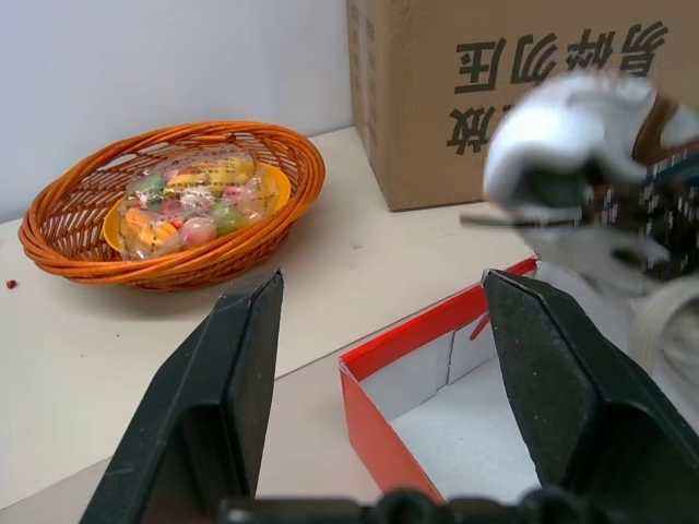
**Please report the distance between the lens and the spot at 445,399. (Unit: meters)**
0.294 m

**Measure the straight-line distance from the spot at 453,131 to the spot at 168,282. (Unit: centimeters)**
30.2 cm

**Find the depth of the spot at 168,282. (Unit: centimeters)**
36.6 cm

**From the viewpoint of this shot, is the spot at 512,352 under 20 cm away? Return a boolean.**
true

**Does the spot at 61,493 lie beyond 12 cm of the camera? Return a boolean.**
true

